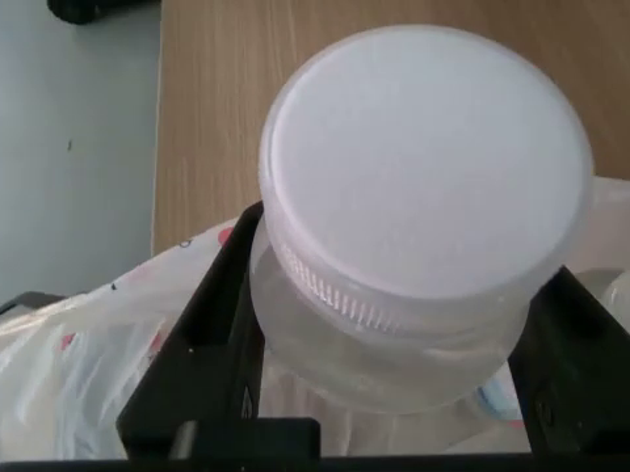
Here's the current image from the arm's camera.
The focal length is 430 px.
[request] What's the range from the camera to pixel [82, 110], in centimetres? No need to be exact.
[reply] 132 centimetres
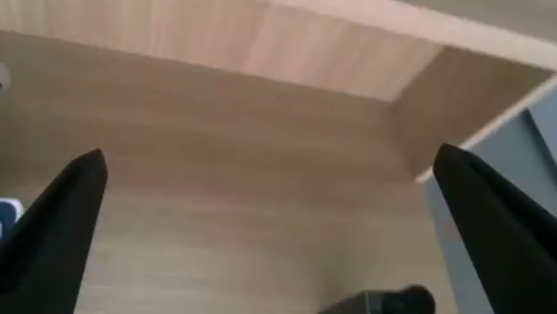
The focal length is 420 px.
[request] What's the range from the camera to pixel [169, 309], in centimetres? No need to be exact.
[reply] 42 centimetres
